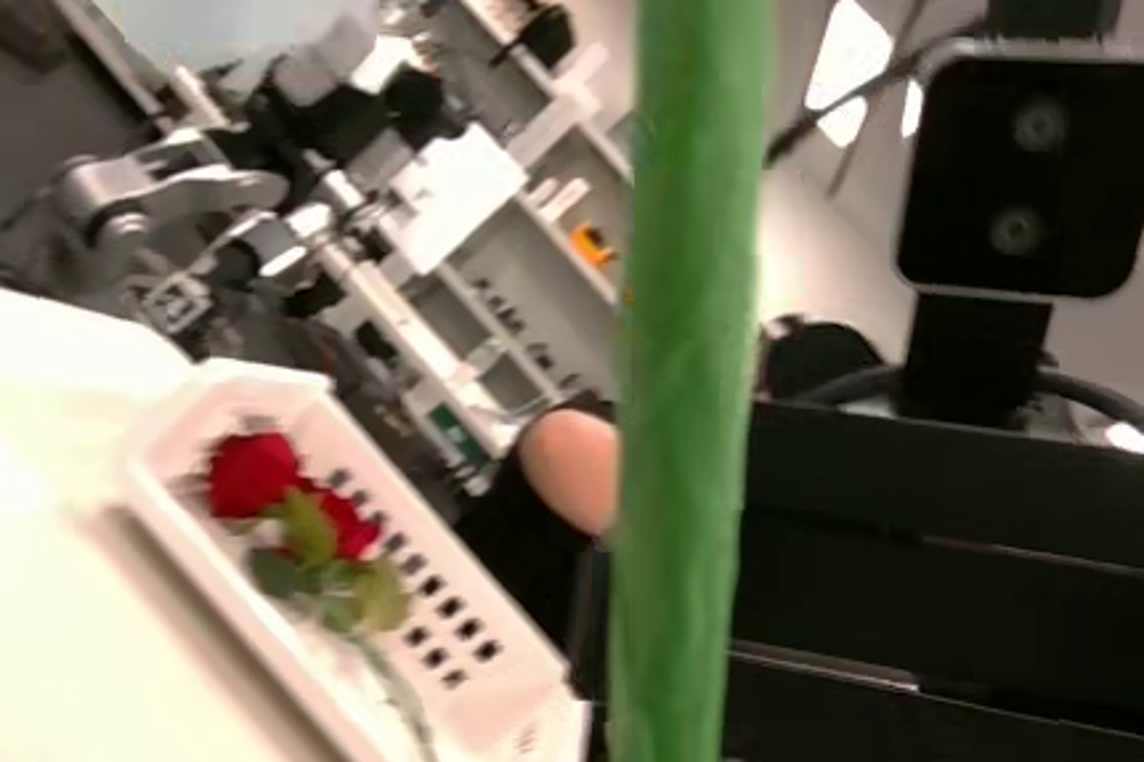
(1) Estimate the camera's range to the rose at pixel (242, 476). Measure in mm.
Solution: 774
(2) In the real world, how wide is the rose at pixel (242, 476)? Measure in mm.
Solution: 74
